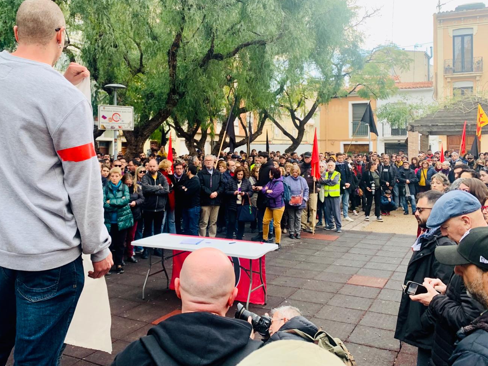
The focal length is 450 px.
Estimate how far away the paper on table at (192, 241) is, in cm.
577.0
